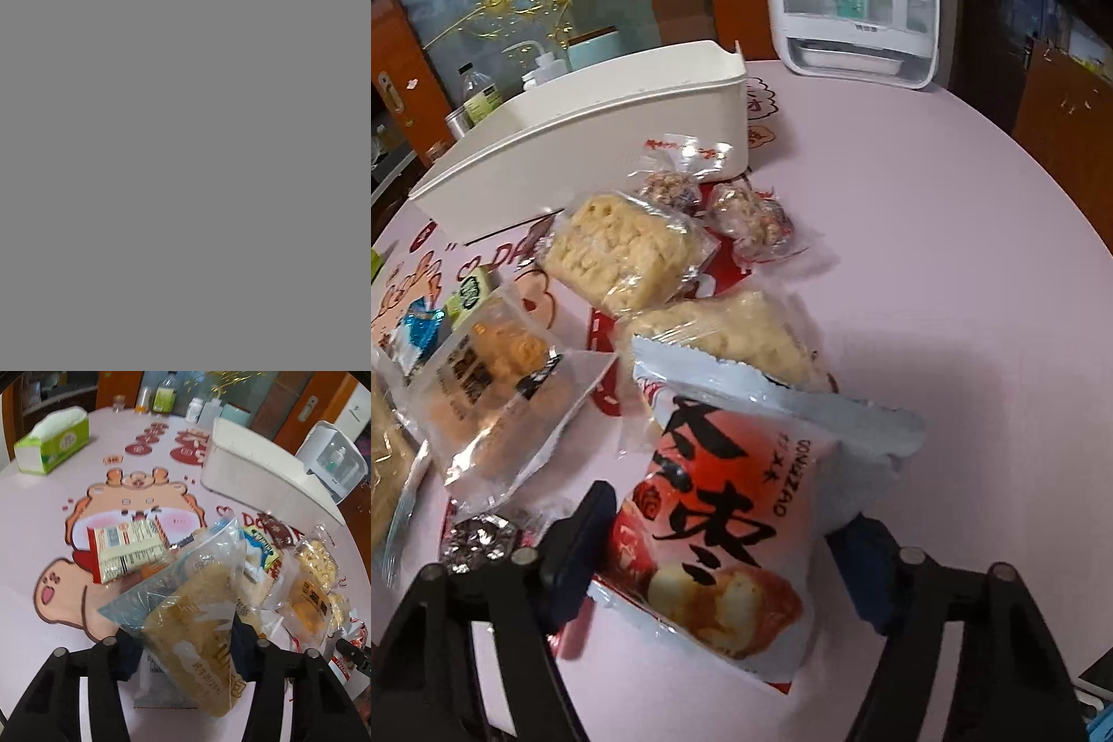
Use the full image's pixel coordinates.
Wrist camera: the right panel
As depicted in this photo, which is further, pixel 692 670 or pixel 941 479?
pixel 941 479

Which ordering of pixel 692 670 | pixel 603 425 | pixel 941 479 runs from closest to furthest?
1. pixel 692 670
2. pixel 941 479
3. pixel 603 425

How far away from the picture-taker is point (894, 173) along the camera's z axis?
0.241 m

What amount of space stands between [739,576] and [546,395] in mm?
102

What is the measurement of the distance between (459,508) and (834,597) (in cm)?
17.1

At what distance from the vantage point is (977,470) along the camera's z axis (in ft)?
0.438

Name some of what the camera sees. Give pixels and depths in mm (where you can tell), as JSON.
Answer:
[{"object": "red snack packet", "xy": [732, 514], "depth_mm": 75}, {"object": "pink table", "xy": [972, 273], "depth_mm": 187}, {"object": "white bin", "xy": [601, 149], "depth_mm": 194}, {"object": "frosted glass panel", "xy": [487, 34]}]

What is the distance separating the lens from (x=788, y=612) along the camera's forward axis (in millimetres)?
74

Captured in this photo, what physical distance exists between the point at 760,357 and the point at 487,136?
437 mm

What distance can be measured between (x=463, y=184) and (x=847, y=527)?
0.337 metres

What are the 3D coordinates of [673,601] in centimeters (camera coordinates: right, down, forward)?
(-1.6, 5.5, 6.9)

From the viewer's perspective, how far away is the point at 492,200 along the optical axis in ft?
0.693

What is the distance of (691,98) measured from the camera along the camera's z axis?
0.167m

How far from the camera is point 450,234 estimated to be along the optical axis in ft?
0.760

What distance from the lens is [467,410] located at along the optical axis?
4.62 inches

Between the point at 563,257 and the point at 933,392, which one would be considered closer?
the point at 933,392

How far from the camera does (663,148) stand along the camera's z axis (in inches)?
7.93

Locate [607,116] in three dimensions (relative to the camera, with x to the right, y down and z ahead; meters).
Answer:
(-0.082, -0.168, 0.170)
